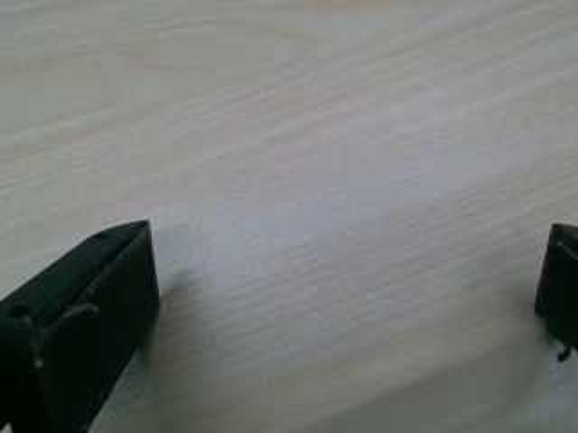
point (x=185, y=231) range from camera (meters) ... 0.111
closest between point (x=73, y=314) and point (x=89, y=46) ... point (x=73, y=314)
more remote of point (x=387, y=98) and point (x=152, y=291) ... point (x=387, y=98)
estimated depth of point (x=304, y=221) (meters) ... 0.110
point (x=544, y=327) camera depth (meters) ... 0.093
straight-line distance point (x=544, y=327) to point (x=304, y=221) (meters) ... 0.067
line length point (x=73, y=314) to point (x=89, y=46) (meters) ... 0.119
